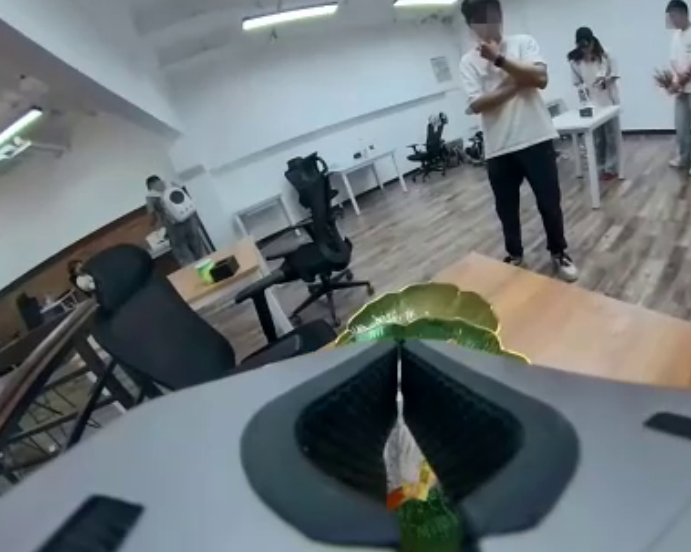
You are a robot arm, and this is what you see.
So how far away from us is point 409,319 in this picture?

0.39 m.

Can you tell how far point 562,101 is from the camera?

3.07 m.

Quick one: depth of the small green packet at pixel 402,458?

0.35 m.

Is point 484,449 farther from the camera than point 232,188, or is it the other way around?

Point 232,188.

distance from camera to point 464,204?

2.98 m.

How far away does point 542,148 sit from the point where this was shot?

1.07 m.

